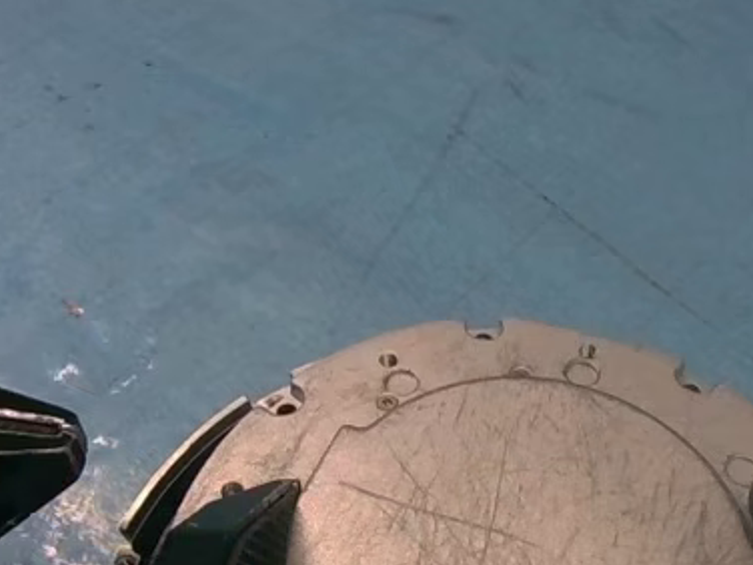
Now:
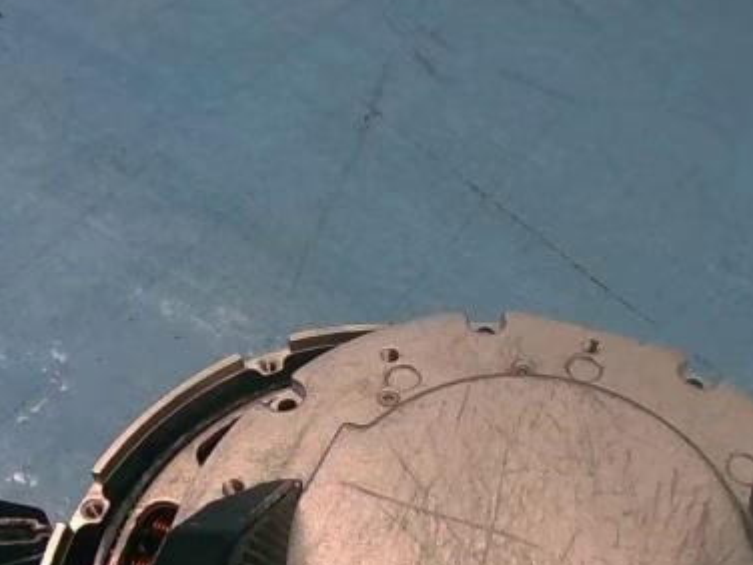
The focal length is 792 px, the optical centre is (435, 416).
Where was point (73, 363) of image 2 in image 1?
[161, 347]
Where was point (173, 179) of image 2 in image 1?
[269, 194]
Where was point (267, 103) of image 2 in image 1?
[360, 127]
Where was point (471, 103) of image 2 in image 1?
[552, 121]
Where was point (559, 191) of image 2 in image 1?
[630, 201]
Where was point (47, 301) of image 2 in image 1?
[150, 295]
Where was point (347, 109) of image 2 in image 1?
[432, 130]
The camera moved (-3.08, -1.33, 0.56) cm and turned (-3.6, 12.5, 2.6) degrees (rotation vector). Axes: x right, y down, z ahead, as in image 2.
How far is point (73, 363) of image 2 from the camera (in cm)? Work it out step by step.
In image 1: (161, 347)
Lens distortion: small
With the camera's turn undone = (161, 347) rotated by (3.6, -12.5, -2.6) degrees = (-60, 304)
Parallax in x = -60 - 73 = -133 px
Pixels from centre = -60 - 435 = -495 px
Depth = (focal length * move right - pixels from centre * move ahead) / parallax = (792 * (-3.08) - (-495) * 0.56) / (-133) = (-2439.36 - (-277.2)) / (-133) = -2162.16 / (-133) = 16.3 cm
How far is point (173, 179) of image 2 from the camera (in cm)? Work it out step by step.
In image 1: (269, 194)
Lens distortion: small
With the camera's turn undone = (269, 194) rotated by (3.6, -12.5, -2.6) degrees = (59, 132)
Parallax in x = 59 - 173 = -114 px
Pixels from centre = 59 - 435 = -376 px
Depth = (focal length * move right - pixels from centre * move ahead) / parallax = (792 * (-3.08) - (-376) * 0.56) / (-114) = (-2439.36 - (-210.56)) / (-114) = -2228.8 / (-114) = 19.6 cm
